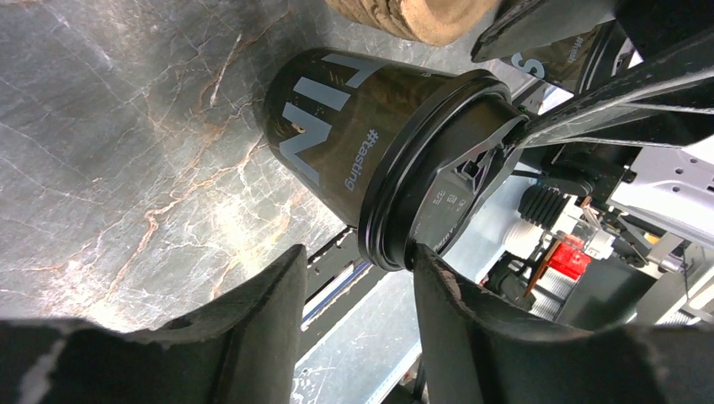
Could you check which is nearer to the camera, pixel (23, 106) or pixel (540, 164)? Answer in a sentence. I'd say pixel (23, 106).
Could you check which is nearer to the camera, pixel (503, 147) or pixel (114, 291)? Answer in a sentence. I'd say pixel (503, 147).
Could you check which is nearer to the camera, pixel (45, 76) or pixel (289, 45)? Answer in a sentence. I'd say pixel (45, 76).
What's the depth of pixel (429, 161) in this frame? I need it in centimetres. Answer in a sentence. The camera is 12.2 cm from pixel (429, 161).
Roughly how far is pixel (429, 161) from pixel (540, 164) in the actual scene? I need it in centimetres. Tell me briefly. 36.4 cm or so.
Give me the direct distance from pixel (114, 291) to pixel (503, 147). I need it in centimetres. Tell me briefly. Around 18.7 cm, point to point.
